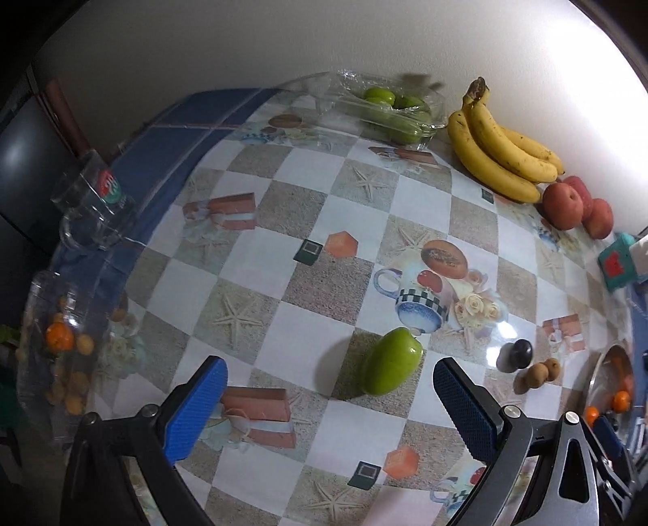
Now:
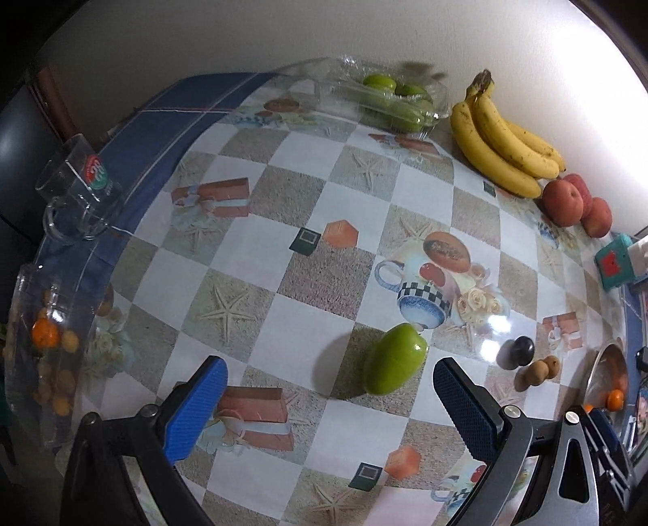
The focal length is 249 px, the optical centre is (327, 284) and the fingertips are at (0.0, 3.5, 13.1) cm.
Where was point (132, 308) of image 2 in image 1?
[146, 314]
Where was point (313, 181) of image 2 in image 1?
[315, 195]
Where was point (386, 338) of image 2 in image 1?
[383, 342]
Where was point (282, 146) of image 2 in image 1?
[286, 161]
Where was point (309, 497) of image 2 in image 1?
[310, 494]
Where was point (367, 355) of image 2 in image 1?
[366, 358]
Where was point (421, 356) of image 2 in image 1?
[417, 359]
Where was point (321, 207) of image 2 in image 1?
[323, 219]
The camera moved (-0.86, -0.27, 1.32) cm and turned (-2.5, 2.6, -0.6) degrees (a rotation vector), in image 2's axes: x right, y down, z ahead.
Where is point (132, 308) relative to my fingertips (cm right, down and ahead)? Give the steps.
Same point in image 1: (146, 314)
Lens distortion: too large to triangulate
Depth ≈ 18.2 cm
Right of the camera ≈ -18.6 cm
Down from the camera ≈ 2.2 cm
From the fingertips = (right, down, depth) - fingertips = (-18.6, 2.2, 18.2) - (0.0, 3.5, 13.1) = (-18.6, -1.3, 5.1) cm
Between the fingers? no
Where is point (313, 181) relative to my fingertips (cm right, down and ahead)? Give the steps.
Same point in image 1: (315, 195)
Lens distortion: small
Without the rotation = (315, 195) rotated by (2.5, -2.6, 0.6) degrees = (304, 182)
Parallax in x = 304 - 313 = -9 px, too small to triangulate
Depth ≈ 23.3 cm
Right of the camera ≈ -1.4 cm
Down from the camera ≈ -10.3 cm
From the fingertips = (right, down, depth) - fingertips = (-1.4, -10.3, 23.3) - (0.0, 3.5, 13.1) = (-1.4, -13.8, 10.2) cm
Between the fingers? no
